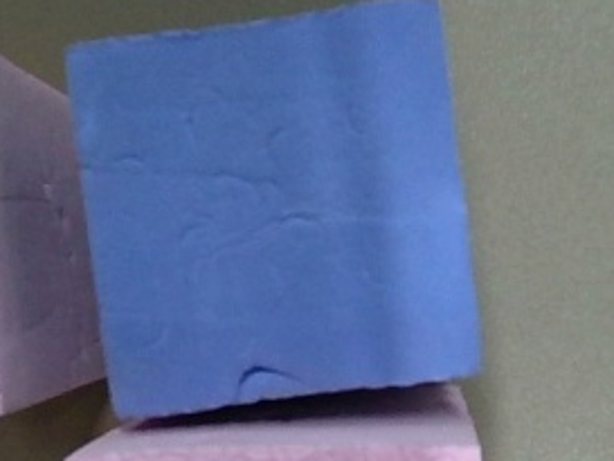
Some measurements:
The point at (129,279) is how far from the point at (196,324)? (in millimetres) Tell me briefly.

Somewhere around 13mm.

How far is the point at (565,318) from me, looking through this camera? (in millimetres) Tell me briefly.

Its depth is about 187mm.

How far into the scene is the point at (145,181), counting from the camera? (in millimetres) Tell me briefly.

Around 137mm.

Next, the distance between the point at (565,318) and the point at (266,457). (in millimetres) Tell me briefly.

That's roughly 91mm.

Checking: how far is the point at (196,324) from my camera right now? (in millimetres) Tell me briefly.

I'd estimate 135mm.

